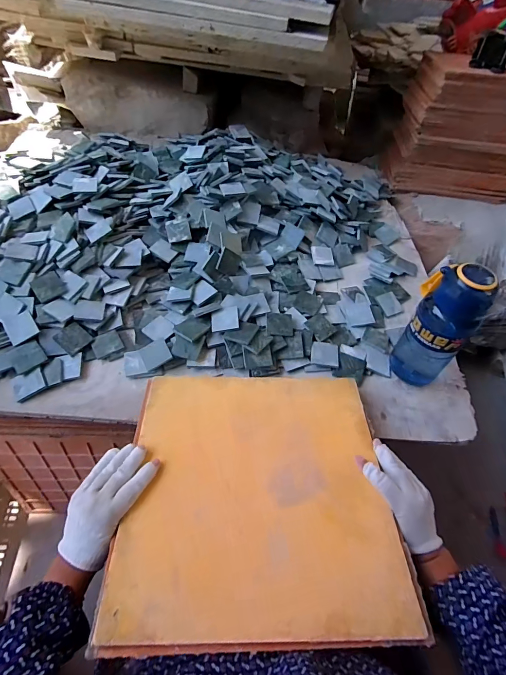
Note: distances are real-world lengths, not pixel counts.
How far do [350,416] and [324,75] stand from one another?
3.121ft

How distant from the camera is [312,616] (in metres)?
0.356

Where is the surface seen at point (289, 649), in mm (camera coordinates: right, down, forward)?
(36, 307, 341)

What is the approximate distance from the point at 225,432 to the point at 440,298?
1.195 ft

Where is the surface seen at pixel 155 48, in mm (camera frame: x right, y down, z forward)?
(-283, -839, 1006)

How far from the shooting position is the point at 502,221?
1059 mm

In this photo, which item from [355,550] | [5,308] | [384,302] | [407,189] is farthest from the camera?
[407,189]

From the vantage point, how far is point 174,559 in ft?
1.269

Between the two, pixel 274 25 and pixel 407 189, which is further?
pixel 407 189

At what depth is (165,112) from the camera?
111.8 centimetres

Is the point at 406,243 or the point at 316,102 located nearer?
the point at 406,243

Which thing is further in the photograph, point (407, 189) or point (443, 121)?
point (407, 189)

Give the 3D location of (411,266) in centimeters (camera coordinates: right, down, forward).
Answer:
(38.0, -17.1, 83.1)

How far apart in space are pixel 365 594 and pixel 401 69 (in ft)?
5.089

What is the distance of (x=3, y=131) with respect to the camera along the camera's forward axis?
4.074ft

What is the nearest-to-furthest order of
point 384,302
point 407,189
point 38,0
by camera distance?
point 384,302 → point 38,0 → point 407,189

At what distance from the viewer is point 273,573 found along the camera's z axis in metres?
0.382

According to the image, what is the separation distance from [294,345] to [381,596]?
378mm

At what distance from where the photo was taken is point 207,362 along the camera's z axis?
0.624 metres

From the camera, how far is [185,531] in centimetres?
40.7

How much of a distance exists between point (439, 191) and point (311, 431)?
1003 millimetres

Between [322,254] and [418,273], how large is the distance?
0.246m

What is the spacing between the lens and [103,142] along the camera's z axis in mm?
946
